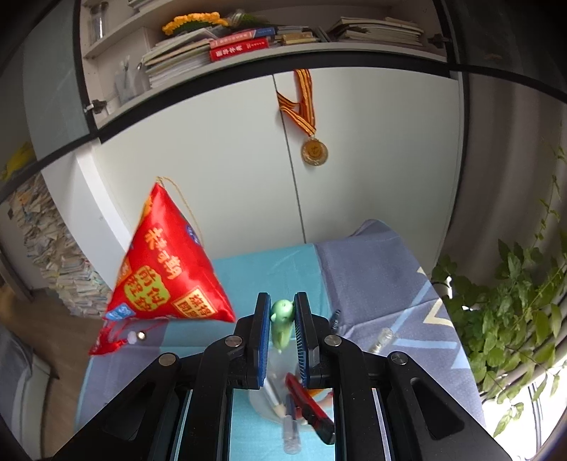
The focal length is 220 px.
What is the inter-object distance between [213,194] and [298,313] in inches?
19.51

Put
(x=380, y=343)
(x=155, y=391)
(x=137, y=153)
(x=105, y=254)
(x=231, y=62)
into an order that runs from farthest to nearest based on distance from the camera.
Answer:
1. (x=105, y=254)
2. (x=137, y=153)
3. (x=231, y=62)
4. (x=380, y=343)
5. (x=155, y=391)

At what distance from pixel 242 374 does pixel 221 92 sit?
50.4 cm

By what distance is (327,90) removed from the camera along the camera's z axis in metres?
0.388

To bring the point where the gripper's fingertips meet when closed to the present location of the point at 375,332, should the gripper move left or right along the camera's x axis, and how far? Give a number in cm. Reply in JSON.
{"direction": "right", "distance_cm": 11.4}

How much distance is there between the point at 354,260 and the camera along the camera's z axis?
1.103 ft

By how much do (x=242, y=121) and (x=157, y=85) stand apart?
0.269 meters

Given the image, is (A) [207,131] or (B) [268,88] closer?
(B) [268,88]

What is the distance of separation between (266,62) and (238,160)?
0.812 feet

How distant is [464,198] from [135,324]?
979 millimetres

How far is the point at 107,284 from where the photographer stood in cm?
65.1

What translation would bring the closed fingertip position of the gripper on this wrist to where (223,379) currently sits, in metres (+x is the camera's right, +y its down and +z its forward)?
(-0.019, 0.006, -0.074)

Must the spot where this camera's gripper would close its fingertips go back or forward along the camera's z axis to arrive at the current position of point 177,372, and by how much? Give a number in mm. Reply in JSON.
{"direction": "back", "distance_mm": 71}

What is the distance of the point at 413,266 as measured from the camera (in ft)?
0.976

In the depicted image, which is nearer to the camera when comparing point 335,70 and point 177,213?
point 177,213

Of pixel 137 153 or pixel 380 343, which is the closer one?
pixel 380 343

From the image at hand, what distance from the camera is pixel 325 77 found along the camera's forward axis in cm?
37.1

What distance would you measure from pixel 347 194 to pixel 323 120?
208mm

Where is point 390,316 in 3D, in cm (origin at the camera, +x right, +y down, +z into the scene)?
(13.9, 9.5, 24.4)

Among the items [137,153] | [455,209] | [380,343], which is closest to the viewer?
[380,343]

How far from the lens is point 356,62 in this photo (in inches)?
13.99

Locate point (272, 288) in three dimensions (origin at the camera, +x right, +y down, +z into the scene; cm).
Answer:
(-1.4, 7.0, 32.8)

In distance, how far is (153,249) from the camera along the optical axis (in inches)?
9.28

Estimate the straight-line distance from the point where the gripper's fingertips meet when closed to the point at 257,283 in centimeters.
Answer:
21.7

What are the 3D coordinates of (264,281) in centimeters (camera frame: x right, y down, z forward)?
(-2.7, 6.2, 34.2)

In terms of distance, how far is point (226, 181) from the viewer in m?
0.515

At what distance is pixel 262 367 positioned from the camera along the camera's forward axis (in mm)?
70
